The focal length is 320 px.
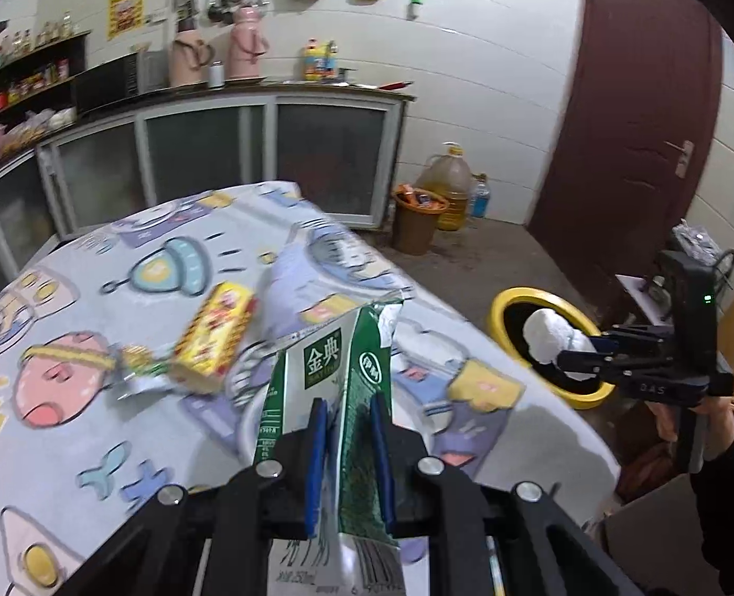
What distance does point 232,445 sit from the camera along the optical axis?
0.787ft

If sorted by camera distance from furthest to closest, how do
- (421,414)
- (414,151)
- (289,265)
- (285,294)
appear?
1. (414,151)
2. (289,265)
3. (285,294)
4. (421,414)

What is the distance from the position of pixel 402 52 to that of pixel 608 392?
1.771 m

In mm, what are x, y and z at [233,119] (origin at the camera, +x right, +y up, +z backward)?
(-503, 714, -1044)

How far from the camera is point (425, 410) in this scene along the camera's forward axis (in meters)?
0.299

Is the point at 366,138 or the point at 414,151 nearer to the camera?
the point at 366,138

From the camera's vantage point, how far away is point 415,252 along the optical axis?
1561mm

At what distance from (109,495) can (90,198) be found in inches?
63.81

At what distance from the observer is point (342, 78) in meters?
1.331

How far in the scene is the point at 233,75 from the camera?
1.169 m

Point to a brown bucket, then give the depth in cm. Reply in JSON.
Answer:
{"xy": [418, 217], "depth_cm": 143.0}

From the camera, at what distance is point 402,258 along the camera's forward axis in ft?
5.008

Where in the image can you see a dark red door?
[651, 102]

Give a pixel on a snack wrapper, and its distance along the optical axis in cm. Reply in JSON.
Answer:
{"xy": [137, 369], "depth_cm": 22.7}

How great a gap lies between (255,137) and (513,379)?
1.223 m

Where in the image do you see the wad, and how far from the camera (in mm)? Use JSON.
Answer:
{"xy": [551, 333], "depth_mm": 234}

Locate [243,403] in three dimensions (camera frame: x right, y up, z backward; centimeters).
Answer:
(-11.6, -9.8, -27.4)

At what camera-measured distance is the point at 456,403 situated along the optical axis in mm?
309

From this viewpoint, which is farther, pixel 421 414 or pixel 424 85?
pixel 424 85

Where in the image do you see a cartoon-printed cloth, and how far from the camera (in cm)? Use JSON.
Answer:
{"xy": [85, 443], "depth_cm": 19.4}

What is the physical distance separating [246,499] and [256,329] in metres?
0.300

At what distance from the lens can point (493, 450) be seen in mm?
266

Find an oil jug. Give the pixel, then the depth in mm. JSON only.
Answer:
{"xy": [452, 181], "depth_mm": 1689}
